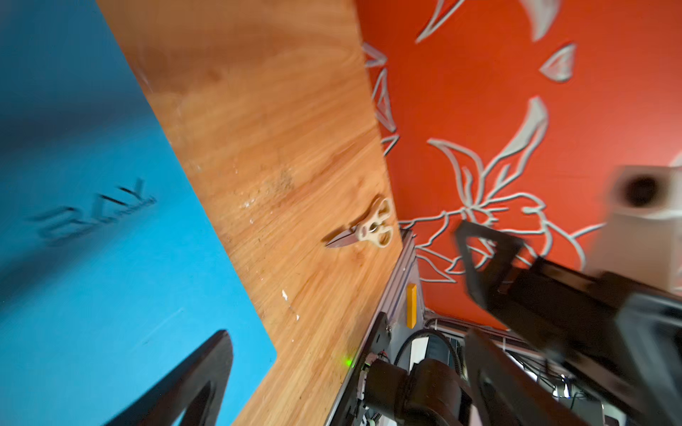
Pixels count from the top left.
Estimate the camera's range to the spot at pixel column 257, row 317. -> 21.2 centimeters
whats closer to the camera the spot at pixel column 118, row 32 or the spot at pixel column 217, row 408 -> the spot at pixel column 217, row 408
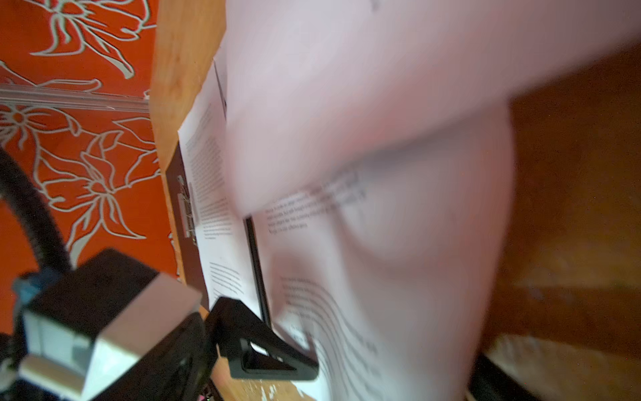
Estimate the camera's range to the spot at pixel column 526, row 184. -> 6.6 centimeters
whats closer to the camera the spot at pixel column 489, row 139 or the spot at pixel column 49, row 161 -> the spot at pixel column 489, row 139
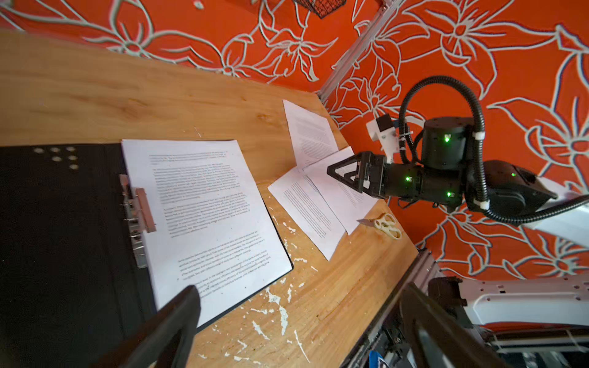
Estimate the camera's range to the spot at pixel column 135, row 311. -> 25.5 centimeters
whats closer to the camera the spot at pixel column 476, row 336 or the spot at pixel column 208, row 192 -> the spot at pixel column 208, row 192
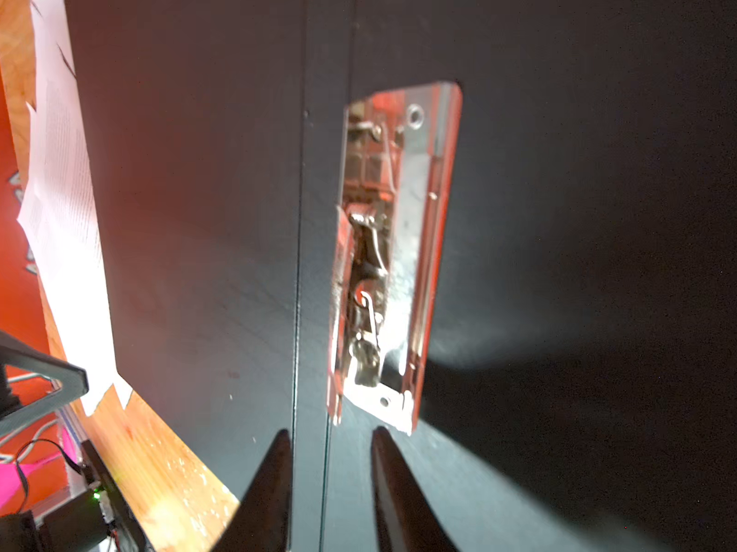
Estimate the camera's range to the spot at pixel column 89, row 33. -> 18.5 centimeters
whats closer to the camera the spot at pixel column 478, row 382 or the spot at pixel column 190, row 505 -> the spot at pixel column 478, row 382
